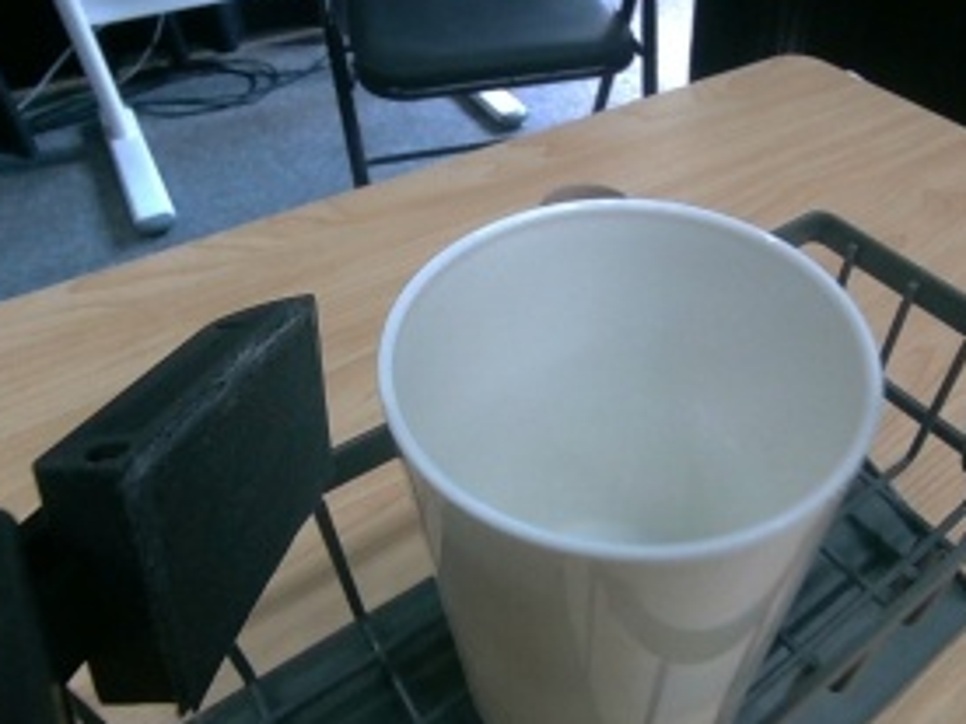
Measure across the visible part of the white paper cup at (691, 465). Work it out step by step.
Real span ≈ 5.8 cm
Opposite edges: (404, 465), (862, 465)
Span in pixels = 862 - 404 = 458 px
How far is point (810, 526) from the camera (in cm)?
9.4
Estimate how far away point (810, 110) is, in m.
0.475
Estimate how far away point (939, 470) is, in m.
0.275
